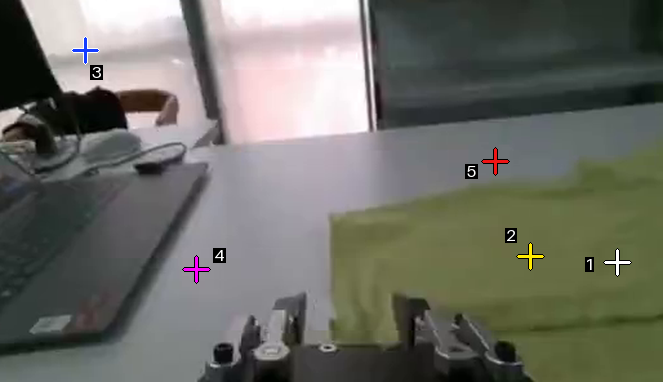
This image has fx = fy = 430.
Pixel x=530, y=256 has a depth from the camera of 34.5 centimetres.
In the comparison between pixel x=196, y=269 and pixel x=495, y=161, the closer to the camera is pixel x=196, y=269.
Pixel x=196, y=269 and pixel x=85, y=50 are 187.4 centimetres apart.
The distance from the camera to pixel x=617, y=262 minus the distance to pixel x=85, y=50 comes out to -152.2 centimetres.
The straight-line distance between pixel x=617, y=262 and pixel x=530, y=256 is 6.1 centimetres.
